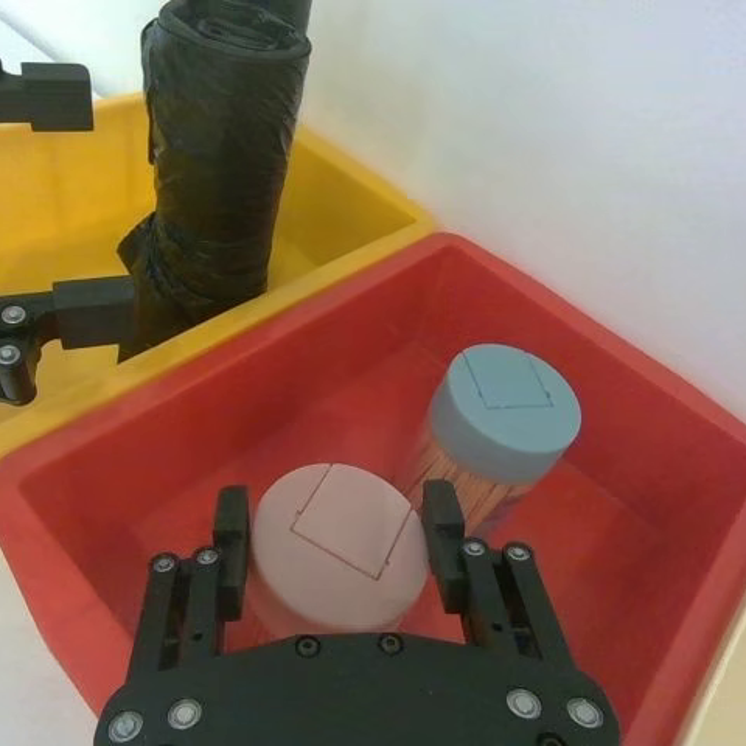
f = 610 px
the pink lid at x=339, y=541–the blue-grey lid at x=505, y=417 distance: 8.0cm
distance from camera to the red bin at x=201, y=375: 20.6cm
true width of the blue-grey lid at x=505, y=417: 4.5cm
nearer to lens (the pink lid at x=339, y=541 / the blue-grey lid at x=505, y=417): the pink lid
